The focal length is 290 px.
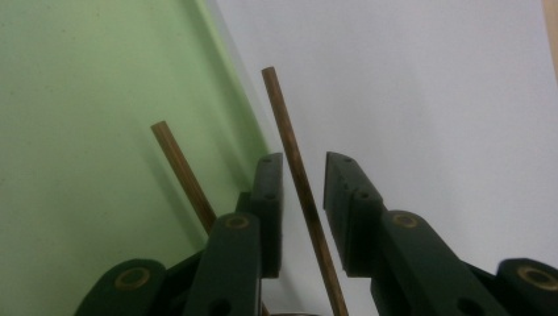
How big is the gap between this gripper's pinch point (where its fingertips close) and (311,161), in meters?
0.025

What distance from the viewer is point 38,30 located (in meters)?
0.096

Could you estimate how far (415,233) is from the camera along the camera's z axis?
0.212ft

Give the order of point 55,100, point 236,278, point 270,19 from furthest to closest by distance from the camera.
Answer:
1. point 270,19
2. point 55,100
3. point 236,278

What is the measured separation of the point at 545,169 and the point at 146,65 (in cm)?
27.7

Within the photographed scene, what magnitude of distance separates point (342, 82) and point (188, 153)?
0.276 ft

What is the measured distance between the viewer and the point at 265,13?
12.9cm

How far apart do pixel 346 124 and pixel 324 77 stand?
0.088 ft

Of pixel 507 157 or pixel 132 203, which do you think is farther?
pixel 507 157

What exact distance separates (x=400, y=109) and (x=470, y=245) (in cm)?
10.7

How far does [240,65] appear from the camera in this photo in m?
0.124

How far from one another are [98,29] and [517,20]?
0.818 ft

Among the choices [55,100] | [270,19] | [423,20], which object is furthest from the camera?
[423,20]

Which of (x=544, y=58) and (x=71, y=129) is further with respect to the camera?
(x=544, y=58)

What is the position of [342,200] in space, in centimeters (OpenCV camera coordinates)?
(1.8, 1.2, 7.9)

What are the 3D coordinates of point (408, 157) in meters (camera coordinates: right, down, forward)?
(0.075, 0.000, 0.165)

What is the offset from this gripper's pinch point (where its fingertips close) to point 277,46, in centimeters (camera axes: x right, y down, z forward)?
(-1.0, -5.8, 1.9)

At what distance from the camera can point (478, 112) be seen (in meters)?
0.185

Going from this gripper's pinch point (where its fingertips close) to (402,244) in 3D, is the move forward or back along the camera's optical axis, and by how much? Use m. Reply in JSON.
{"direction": "back", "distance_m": 0.051}

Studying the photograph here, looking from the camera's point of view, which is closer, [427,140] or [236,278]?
[236,278]

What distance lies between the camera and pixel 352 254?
75mm

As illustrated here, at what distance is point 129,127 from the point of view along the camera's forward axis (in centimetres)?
10.9

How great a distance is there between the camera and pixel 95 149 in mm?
105

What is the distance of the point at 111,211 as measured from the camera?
0.110 meters

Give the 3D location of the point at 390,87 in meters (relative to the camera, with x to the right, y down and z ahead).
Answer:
(0.062, -0.039, 0.158)

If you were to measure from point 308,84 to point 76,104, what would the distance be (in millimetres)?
96

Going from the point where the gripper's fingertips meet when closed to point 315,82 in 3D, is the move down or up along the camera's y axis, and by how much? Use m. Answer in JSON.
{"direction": "up", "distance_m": 0.044}
